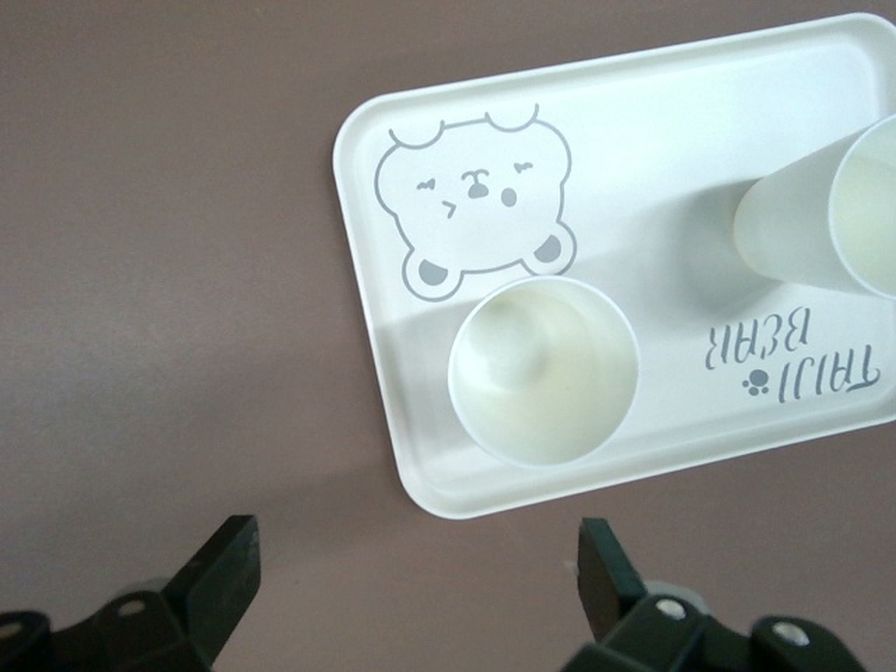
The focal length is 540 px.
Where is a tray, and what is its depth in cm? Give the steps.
Location: (602, 171)
Edge pixels: (607, 58), (680, 467)
Apparent size = √((680 − 607)² + (467 − 58)²) = 415 px
Physical size ≈ 22.2 cm
Distance = focal length × physical size / apparent size = 540 × 22.2 / 415 = 28.9 cm
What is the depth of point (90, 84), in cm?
26.3
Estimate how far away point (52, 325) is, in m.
0.275
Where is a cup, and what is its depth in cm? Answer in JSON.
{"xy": [542, 363], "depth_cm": 29.5}
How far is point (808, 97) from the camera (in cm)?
29.2
